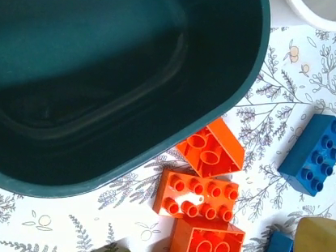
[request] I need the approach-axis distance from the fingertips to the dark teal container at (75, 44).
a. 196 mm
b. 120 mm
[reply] b
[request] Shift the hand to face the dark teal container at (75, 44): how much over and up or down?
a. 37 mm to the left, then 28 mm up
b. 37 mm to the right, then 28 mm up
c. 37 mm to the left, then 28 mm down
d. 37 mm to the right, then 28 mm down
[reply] a
